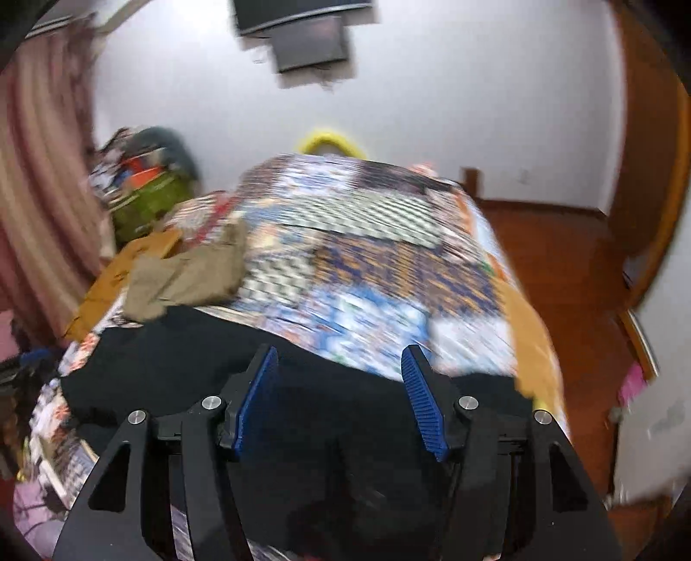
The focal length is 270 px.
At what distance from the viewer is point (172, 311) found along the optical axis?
32.8 cm

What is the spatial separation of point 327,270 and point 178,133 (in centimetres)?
169.6

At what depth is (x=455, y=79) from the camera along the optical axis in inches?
38.81

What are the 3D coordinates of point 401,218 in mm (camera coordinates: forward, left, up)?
(481, -119, 129)

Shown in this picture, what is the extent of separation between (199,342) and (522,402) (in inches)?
14.26

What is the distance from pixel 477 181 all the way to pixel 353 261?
72.6 cm

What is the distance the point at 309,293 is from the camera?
1.219 feet

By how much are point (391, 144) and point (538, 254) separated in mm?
1012

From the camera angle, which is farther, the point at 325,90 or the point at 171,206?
the point at 171,206

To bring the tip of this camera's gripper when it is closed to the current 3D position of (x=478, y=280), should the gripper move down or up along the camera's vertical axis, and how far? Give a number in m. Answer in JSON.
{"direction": "up", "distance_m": 0.045}

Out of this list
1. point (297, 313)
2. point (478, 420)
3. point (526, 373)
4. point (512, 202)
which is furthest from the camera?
point (512, 202)

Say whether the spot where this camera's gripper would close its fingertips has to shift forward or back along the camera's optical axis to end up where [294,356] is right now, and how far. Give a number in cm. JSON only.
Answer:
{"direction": "forward", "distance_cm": 13.6}

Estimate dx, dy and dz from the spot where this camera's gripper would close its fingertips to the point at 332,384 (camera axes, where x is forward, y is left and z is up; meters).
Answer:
(0.110, 0.006, -0.055)

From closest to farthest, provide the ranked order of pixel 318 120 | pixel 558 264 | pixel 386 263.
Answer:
1. pixel 386 263
2. pixel 558 264
3. pixel 318 120

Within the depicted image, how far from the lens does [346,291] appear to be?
1.186 feet

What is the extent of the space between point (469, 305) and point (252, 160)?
5.127 feet

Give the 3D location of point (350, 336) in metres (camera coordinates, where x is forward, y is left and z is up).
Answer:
(0.318, -0.015, -0.060)

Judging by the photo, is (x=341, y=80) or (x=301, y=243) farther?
(x=341, y=80)

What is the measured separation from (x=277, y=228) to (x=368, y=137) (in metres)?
1.17

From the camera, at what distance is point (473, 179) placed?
80.7cm

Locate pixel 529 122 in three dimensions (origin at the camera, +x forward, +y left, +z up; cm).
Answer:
(103.5, -112.5, 96.5)

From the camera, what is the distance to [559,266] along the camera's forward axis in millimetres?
1036

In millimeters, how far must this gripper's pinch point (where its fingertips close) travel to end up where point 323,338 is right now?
190

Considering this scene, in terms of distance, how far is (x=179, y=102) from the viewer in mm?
1154

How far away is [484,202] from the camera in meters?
1.47

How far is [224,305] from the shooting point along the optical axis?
0.37 m

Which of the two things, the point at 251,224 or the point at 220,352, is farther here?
the point at 251,224
